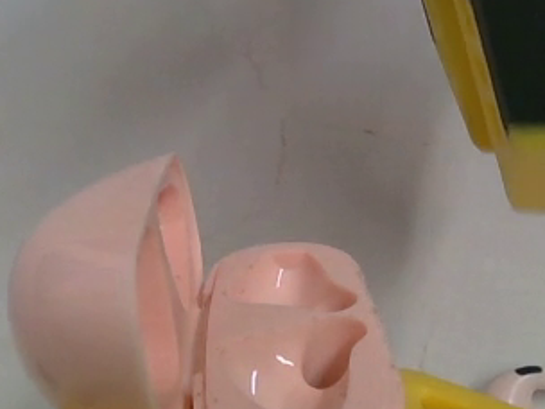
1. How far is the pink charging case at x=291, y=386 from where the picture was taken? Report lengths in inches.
Somewhere near 2.9 inches.
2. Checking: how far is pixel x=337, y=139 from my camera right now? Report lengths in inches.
The camera is 11.2 inches from pixel x=337, y=139.
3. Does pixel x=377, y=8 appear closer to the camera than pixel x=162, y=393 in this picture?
No
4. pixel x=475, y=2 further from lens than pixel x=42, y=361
Yes
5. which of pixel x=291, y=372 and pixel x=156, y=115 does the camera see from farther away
My answer is pixel x=156, y=115.
